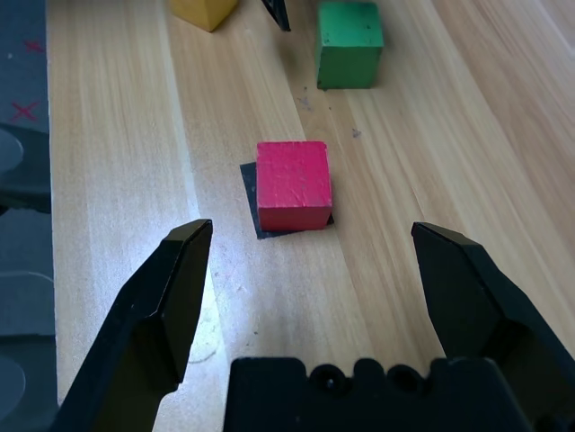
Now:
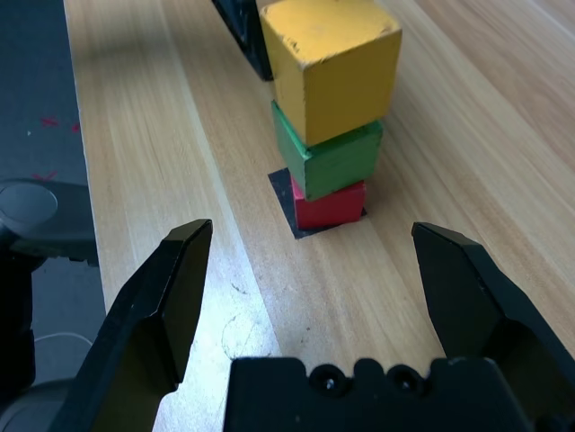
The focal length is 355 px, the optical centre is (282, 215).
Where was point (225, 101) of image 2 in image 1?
[207, 76]
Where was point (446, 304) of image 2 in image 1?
on the gripper
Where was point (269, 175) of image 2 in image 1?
[242, 167]
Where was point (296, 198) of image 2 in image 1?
[259, 203]
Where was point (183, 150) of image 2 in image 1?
[155, 125]
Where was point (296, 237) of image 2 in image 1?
[259, 237]
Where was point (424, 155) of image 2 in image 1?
[403, 168]
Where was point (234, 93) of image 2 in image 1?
[219, 68]
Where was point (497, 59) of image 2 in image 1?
[497, 74]
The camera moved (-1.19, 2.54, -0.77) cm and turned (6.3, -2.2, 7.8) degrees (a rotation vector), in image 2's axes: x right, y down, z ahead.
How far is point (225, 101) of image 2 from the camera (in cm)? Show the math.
In image 1: (207, 76)
Lens distortion: small
With the camera's turn undone = (207, 76) rotated by (-6.3, 2.2, -7.8) degrees = (209, 130)
Parallax in y = 130 - 101 = 29 px
Pixels from centre = 130 - 215 = -85 px
Depth = (focal length · move down - pixels from centre · move ahead) / parallax = (355 · 2.54 - (-85) · (-0.77)) / 29 = (901.7 - 65.45) / 29 = 836.25 / 29 = 28.8 cm
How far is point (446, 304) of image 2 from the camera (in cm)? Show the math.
In image 1: it moves with the camera, so can't triangulate
Estimated depth ≈ 10.4 cm
